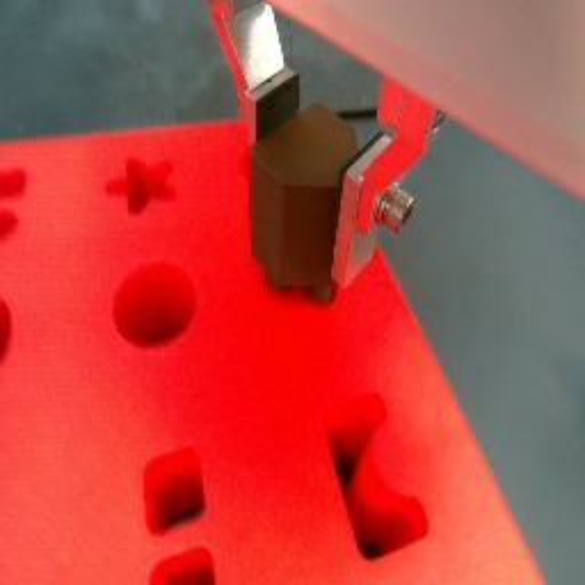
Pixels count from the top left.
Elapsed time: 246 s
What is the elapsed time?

The elapsed time is 246 s.

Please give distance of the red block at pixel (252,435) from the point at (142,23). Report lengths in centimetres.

27.4 centimetres.

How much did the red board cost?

I can't tell the red board's price from the photo.

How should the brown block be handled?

Hold it firmly by its flat sides and keep it upright so it doesn't slip or tilt.

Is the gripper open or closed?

The gripper is closed around a brown block, with its fingers held apart by it.

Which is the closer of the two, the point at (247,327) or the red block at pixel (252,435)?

The red block at pixel (252,435).

